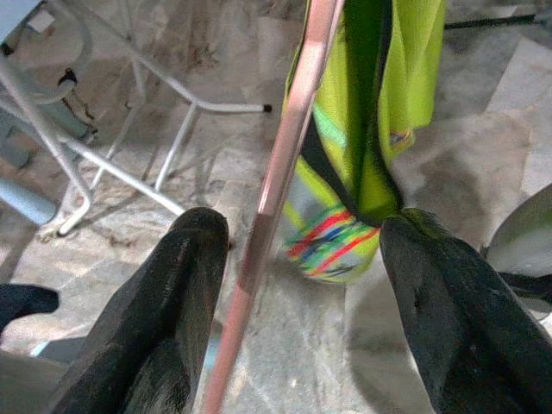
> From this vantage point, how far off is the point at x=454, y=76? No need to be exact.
about 42 in
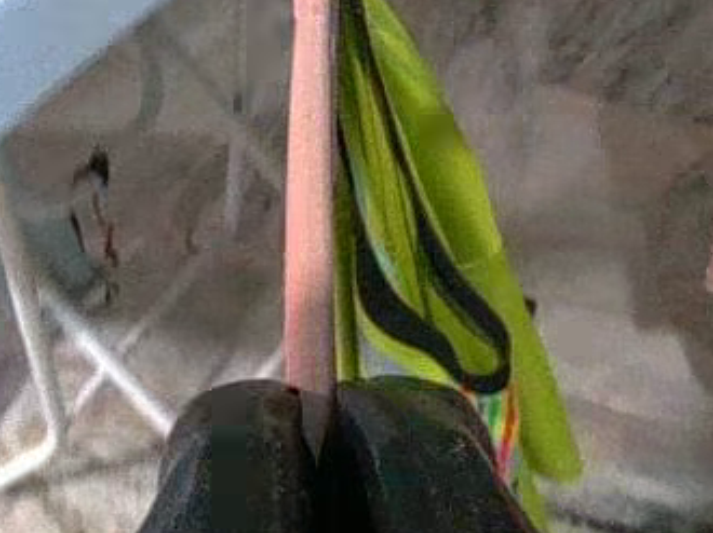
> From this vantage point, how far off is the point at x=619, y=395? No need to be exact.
about 43 in
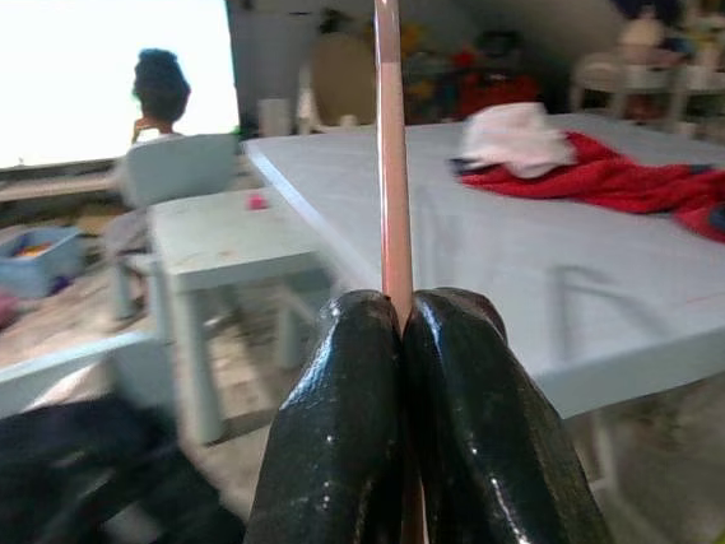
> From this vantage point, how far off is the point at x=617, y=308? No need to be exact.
about 15 in
